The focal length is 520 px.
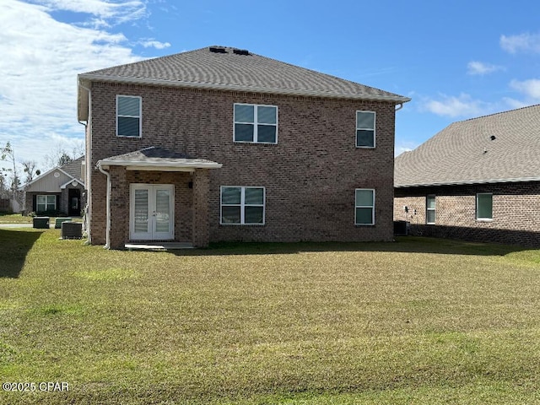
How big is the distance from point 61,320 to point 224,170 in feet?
39.8

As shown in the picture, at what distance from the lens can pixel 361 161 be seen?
2025 cm

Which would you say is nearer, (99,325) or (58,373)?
(58,373)

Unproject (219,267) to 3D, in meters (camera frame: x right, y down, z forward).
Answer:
(-1.19, 1.54, 12.37)

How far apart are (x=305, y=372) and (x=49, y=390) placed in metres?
2.39

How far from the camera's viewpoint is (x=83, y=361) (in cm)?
538

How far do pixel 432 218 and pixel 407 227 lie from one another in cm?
131

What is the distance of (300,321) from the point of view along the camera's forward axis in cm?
729

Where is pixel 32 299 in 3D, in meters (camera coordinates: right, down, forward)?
(-3.74, 1.54, 8.25)

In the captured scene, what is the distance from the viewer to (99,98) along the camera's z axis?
17.6 metres

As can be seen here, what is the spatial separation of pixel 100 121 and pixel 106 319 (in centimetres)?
1186

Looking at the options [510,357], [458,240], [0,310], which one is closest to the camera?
[510,357]

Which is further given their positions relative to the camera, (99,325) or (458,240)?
(458,240)

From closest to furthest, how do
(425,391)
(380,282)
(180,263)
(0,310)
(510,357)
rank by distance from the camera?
(425,391) < (510,357) < (0,310) < (380,282) < (180,263)

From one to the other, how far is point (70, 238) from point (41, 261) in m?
7.75

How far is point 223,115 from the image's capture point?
61.6 feet

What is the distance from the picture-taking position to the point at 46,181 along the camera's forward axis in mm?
49594

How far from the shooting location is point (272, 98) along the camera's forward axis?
63.2 feet

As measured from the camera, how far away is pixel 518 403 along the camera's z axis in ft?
15.3

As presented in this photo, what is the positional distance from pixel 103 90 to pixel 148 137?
2.12 metres

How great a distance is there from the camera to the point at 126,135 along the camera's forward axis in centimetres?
1789

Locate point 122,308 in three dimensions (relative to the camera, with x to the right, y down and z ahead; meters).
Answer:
(-2.19, 1.58, 7.80)

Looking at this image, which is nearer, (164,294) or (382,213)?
(164,294)
